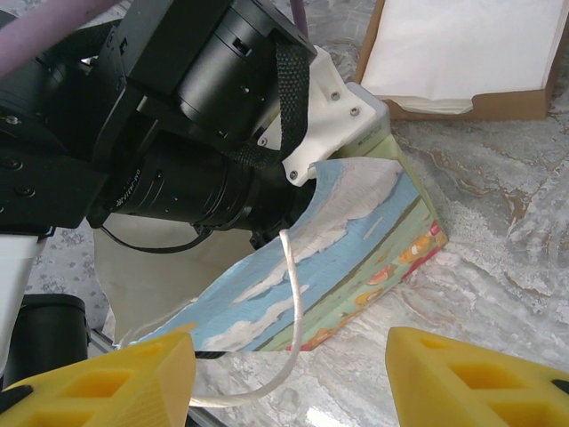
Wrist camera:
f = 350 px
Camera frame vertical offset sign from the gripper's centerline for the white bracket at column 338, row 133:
Up
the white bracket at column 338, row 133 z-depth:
21.9 cm
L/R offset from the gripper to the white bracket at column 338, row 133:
3.3 cm to the right
